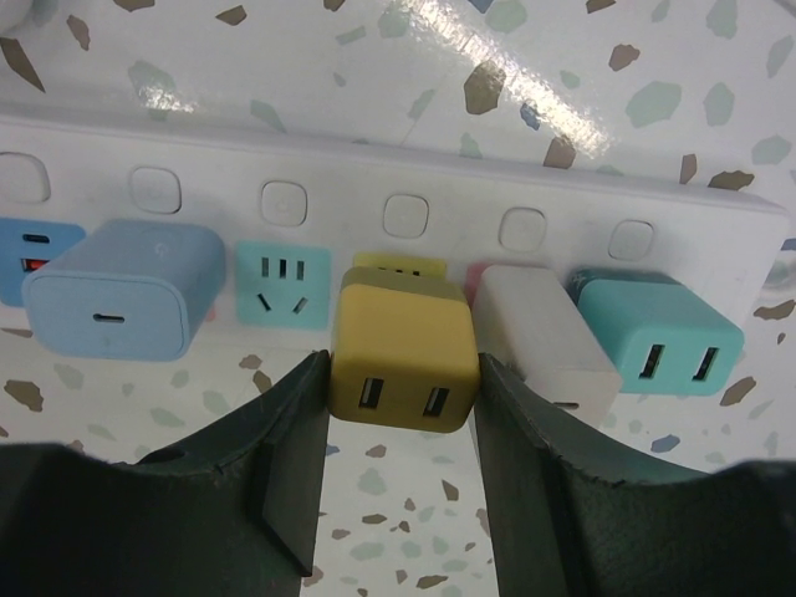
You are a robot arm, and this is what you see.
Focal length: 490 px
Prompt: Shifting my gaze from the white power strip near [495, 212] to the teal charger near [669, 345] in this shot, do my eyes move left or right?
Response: right

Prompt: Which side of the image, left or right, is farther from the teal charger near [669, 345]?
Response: left

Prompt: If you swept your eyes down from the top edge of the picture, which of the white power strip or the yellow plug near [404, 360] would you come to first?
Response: the white power strip

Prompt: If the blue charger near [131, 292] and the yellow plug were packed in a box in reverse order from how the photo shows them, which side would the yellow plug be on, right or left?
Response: left

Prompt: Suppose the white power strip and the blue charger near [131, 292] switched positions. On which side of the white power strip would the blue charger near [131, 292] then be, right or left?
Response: right

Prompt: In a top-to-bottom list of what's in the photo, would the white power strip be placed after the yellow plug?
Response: no

